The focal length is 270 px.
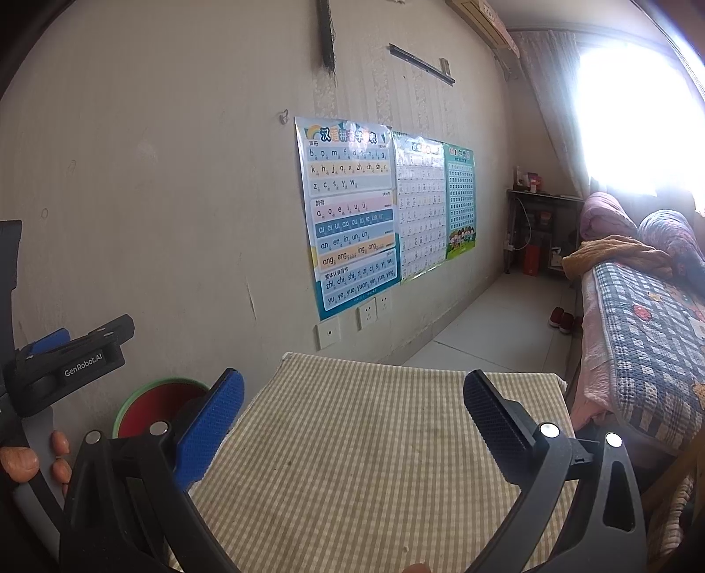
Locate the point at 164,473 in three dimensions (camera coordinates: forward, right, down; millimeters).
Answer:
(46, -49, 45)

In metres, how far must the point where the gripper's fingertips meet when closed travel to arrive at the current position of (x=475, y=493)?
0.28

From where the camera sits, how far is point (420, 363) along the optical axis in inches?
47.00

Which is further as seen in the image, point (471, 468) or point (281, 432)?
point (281, 432)

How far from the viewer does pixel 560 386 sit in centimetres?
38.0

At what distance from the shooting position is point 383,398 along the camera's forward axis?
1.404ft

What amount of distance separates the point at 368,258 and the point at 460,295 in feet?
2.85

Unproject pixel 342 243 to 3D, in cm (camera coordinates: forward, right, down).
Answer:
(80.2, -3.2, -16.0)

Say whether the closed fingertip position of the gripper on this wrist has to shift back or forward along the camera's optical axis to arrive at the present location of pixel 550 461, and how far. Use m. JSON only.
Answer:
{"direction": "back", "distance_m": 0.081}

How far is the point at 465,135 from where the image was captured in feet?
3.96

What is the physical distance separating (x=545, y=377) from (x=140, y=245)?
0.83 m

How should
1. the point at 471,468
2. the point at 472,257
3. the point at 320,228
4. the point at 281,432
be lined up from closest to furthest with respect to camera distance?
the point at 471,468 < the point at 281,432 < the point at 320,228 < the point at 472,257

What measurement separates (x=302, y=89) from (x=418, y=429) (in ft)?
2.67

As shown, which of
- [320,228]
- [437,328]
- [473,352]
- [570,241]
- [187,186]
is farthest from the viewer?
[570,241]

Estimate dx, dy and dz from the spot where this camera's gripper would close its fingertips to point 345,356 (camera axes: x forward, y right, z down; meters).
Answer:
(0.804, -0.026, 0.170)

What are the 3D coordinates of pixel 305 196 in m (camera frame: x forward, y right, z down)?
(0.672, -0.125, -0.264)

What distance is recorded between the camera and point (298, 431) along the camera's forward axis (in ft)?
1.23

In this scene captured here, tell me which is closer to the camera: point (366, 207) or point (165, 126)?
point (165, 126)

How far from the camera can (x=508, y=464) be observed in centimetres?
6.3

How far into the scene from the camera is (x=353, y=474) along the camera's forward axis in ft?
0.99

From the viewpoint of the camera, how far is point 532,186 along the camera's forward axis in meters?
1.91

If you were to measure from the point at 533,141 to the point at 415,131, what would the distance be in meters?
1.83

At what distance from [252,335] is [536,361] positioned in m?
1.23

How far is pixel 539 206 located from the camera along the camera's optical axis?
6.178ft

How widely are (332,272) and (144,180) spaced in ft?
1.87

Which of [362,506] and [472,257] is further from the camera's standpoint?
[472,257]

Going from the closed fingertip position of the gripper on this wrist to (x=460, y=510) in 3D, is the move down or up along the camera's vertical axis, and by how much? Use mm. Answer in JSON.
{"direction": "down", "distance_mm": 215}
